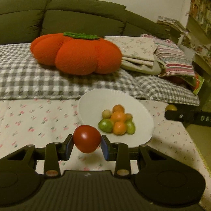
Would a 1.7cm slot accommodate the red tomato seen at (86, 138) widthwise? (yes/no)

no

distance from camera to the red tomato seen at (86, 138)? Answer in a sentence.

The camera is separated from the red tomato seen at (86, 138) by 14.0cm.

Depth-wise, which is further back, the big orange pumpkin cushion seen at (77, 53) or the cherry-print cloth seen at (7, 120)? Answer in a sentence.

In this photo, of the big orange pumpkin cushion seen at (77, 53) and the cherry-print cloth seen at (7, 120), the more distant one is the big orange pumpkin cushion.

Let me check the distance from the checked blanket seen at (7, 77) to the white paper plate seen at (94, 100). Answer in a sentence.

The 3D distance between the checked blanket seen at (7, 77) and the white paper plate seen at (94, 100) comes to 27.8cm.

